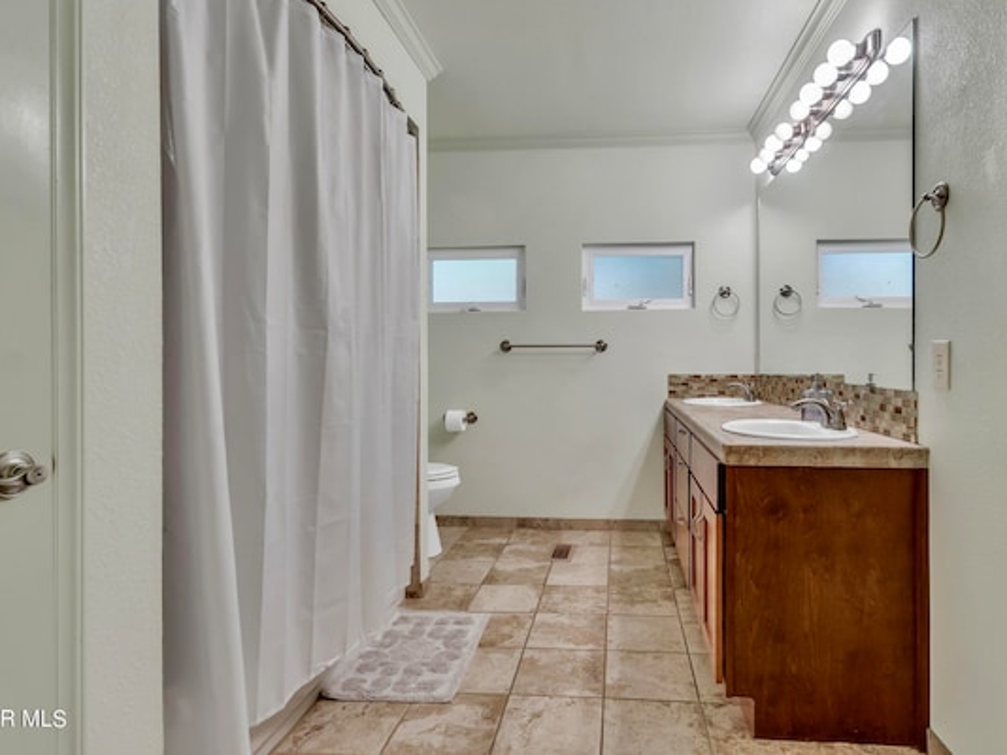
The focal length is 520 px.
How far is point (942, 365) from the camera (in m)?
1.291
